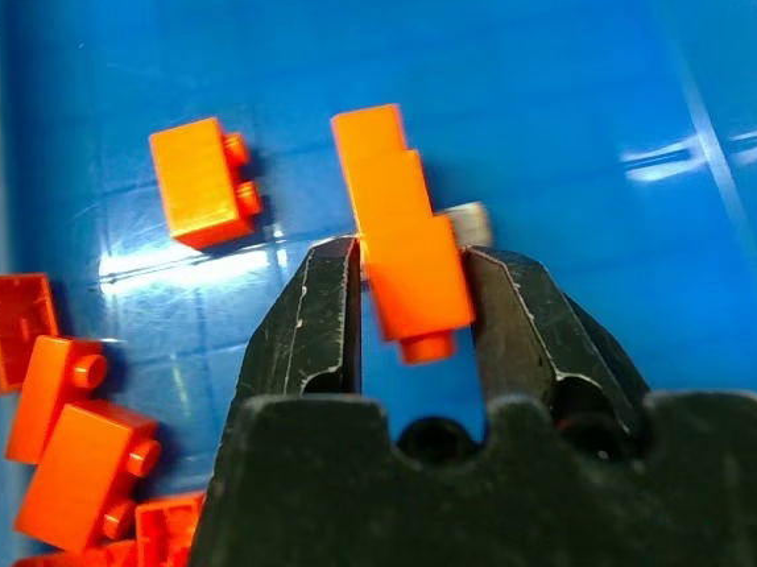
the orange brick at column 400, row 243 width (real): 1.9cm
